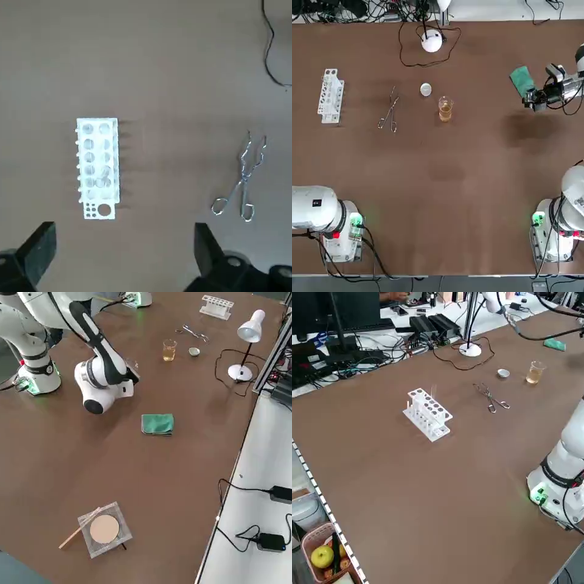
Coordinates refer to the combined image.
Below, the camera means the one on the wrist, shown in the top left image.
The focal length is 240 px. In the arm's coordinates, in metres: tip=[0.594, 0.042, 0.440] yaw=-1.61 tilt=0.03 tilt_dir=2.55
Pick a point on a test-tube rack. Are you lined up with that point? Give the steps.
Test-tube rack: at (97, 168)
Where the gripper would land: (142, 142)
Gap right in the image ≈ -0.093 m
Gap up in the image ≈ -0.045 m
Image right, in the arm's axes = (cos(yaw), sin(yaw)) = (cos(-1.61), sin(-1.61)) = (-0.039, -0.999)
Image up, in the arm's axes = (-sin(yaw), cos(yaw)) = (0.999, -0.039)
Move = gap right * image right + gap up * image up = -0.093 * (-0.039, -0.999) + (-0.045) * (0.999, -0.039) = (-0.041, 0.095) m
Goal = tip + move = (0.594, 0.042) + (-0.041, 0.095) = (0.553, 0.137) m
Distance to move = sqrt((-0.041)^2 + 0.095^2) = 0.103 m
Lined up (within 0.02 m)? 0.103 >= 0.02, so no
